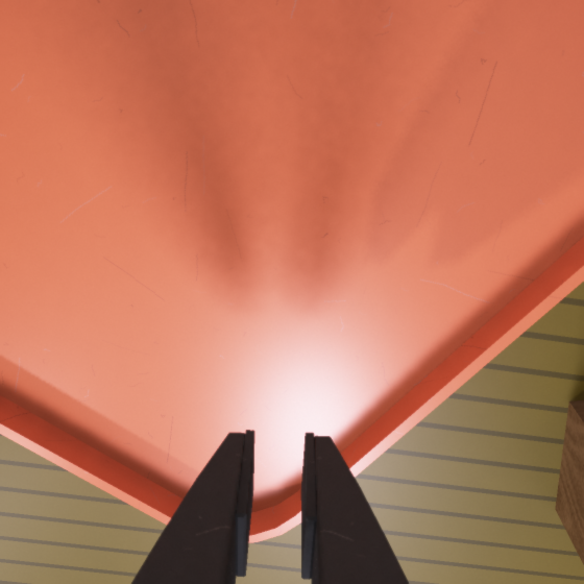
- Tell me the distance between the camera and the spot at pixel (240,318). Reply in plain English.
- The depth is 137 mm.
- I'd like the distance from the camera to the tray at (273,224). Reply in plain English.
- Approximately 126 mm.
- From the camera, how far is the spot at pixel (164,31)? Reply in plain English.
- It's roughly 109 mm from the lens.
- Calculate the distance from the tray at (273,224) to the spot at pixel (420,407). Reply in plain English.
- Best guess: 56 mm.
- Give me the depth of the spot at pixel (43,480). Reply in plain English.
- Somewhere near 164 mm.
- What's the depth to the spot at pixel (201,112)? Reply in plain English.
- Approximately 115 mm.
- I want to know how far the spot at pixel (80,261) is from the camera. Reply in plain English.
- 130 mm, roughly.
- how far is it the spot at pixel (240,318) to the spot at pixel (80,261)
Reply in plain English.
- That's roughly 39 mm.
